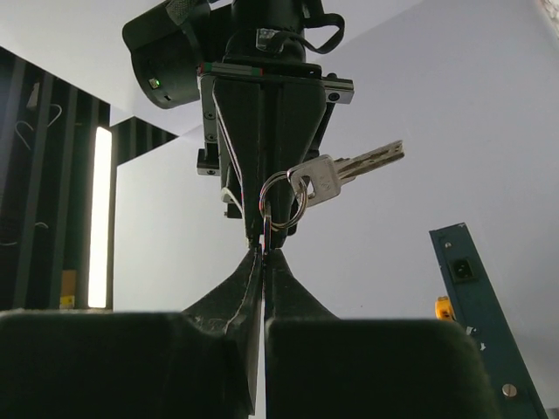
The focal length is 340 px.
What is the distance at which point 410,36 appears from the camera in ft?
2.555

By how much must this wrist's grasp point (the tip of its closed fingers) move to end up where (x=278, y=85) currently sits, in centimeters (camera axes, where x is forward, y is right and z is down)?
(0.9, 0.5, -7.8)

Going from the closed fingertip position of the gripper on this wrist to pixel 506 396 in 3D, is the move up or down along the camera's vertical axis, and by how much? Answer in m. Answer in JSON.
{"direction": "down", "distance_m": 0.134}

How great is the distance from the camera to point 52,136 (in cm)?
178.3

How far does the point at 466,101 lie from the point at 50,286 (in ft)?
5.707

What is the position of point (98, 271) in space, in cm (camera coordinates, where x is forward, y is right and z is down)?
(169.1, -91.4, 29.0)

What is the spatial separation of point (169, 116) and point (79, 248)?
3.602 ft

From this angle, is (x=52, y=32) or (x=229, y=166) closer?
(x=229, y=166)

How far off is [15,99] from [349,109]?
1778 millimetres

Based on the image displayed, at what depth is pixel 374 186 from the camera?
0.741 m

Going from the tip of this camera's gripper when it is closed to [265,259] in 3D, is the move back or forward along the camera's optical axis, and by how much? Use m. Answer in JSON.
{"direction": "back", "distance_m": 0.022}

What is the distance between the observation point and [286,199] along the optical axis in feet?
0.438

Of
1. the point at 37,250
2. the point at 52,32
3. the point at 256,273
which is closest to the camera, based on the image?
the point at 256,273

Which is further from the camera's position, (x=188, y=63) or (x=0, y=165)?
(x=0, y=165)

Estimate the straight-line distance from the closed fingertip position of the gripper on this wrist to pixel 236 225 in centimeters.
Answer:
73.9

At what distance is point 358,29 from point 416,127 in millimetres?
301

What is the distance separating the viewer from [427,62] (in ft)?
2.450

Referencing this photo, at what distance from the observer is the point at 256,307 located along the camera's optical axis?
0.088 m

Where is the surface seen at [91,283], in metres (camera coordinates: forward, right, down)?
(1.651, -0.927, 0.339)

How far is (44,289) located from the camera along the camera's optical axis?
1506 millimetres

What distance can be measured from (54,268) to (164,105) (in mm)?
1650

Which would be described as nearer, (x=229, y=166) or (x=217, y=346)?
(x=217, y=346)

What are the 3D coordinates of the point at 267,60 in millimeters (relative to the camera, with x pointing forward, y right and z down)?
(170, -7, -76)

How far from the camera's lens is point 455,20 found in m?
0.739

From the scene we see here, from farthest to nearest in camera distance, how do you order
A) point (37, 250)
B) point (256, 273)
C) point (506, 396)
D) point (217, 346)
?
point (37, 250), point (506, 396), point (256, 273), point (217, 346)

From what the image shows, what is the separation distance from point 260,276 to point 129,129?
2.330 metres

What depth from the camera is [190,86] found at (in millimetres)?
252
